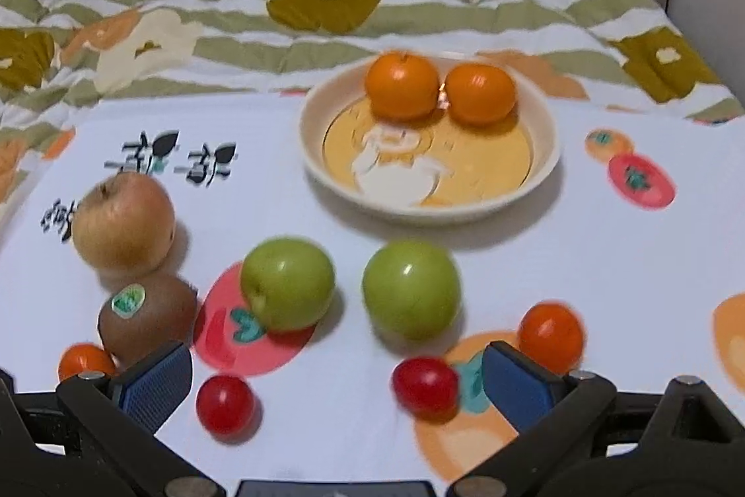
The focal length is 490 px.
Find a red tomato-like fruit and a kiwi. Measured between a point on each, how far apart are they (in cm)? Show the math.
Red tomato-like fruit: at (423, 382), depth ≈ 23.0 cm
Kiwi: at (155, 311), depth ≈ 26.3 cm
Gap in the image plane ≈ 14.7 cm
Depth gap = 26.3 - 23.0 = 3.3 cm
Total distance = √(gap in the image plane² + depth gap²) = √(14.7² + 3.3²) = 15.1 cm
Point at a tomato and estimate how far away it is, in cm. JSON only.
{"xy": [636, 176], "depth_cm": 33.3}
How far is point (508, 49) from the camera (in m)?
0.764
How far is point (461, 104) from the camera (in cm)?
36.2
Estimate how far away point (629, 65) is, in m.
0.723
